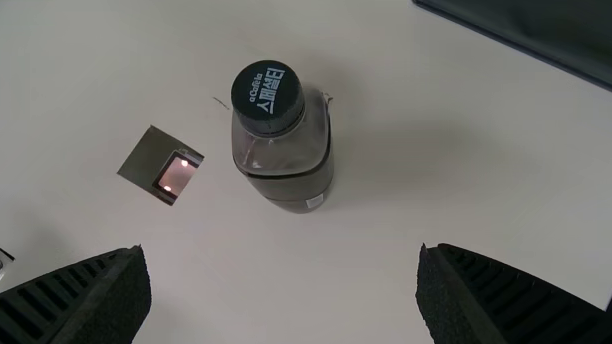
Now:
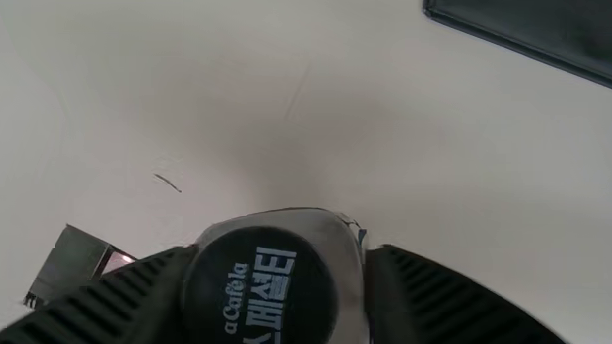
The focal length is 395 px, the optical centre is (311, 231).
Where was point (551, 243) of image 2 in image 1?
[484, 164]
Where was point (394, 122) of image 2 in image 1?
[381, 74]
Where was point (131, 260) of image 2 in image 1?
[190, 152]
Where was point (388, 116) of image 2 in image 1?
[377, 70]
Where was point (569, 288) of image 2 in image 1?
[493, 195]
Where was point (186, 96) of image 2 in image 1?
[239, 48]
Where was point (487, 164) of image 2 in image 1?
[444, 107]
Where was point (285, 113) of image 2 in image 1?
[305, 63]
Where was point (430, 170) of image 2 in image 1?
[402, 108]
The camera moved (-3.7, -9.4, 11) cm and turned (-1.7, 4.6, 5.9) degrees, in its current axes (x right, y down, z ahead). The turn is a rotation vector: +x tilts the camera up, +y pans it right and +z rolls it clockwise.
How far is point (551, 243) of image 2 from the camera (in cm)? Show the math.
In image 1: (484, 164)
Lens distortion: small
Without the rotation = (484, 164) rotated by (1.7, -4.6, -5.9) degrees = (440, 139)
Parallax in x = 440 − 551 = -111 px
Pixels from centre = 440 − 311 = 129 px
Depth = (focal length × move right − pixels from centre × move ahead) / parallax = (395 × (-3.7) − 129 × 11) / (-111) = (-1461.5 − 1419) / (-111) = -2880.5 / (-111) = 26.0 cm
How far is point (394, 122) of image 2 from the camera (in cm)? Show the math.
In image 1: (381, 74)
Lens distortion: small
Without the rotation = (381, 74) rotated by (1.7, -4.6, -5.9) degrees = (332, 57)
Parallax in y = 57 − 122 = -65 px
Pixels from centre = 57 − 231 = -174 px
Depth = (focal length × move down − pixels from centre × move ahead) / parallax = (395 × (-9.4) − (-174) × 11) / (-65) = (-3713 − (-1914)) / (-65) = -1799 / (-65) = 27.7 cm
